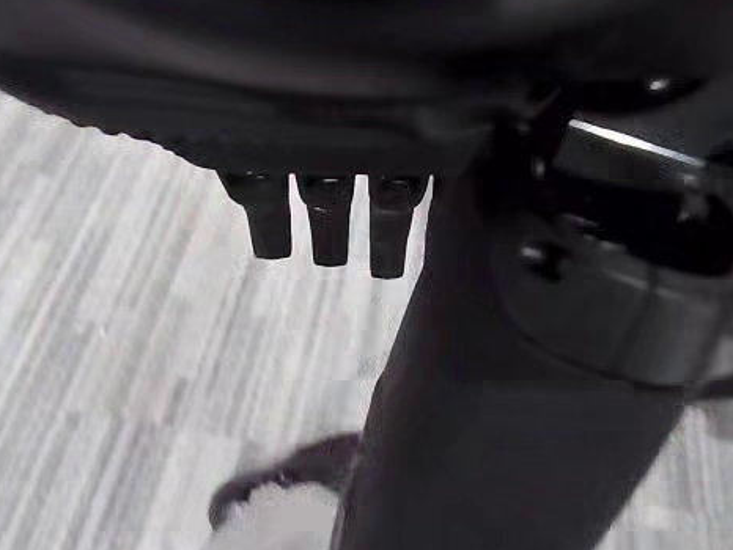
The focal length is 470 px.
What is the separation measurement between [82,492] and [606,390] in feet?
2.193

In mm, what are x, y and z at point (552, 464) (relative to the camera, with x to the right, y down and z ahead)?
(32, 32, 79)

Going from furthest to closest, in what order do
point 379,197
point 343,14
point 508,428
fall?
1. point 379,197
2. point 508,428
3. point 343,14

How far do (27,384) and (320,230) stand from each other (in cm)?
63.8

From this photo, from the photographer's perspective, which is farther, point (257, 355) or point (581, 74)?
point (257, 355)

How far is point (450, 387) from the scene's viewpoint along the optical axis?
7.8 cm

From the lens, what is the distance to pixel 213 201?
70.8 centimetres

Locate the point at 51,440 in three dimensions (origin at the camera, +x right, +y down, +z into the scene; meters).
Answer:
(-0.382, 0.201, 0.590)

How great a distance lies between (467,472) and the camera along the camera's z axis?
0.087 metres

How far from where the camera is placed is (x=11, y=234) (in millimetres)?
679

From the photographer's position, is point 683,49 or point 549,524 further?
point 549,524

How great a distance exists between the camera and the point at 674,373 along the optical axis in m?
0.063

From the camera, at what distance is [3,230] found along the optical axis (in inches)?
26.79

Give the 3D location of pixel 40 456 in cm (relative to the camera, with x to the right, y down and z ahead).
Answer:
(-39.1, 21.8, 58.3)

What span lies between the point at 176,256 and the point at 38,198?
0.225 metres

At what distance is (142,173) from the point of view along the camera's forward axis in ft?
2.361

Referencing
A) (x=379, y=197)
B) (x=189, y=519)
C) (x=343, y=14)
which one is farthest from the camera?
(x=189, y=519)

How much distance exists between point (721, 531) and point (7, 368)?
3.005ft

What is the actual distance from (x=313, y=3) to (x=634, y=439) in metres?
0.073

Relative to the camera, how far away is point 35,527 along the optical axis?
55.7 cm

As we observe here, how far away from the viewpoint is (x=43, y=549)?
549mm

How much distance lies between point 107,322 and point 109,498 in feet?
0.707
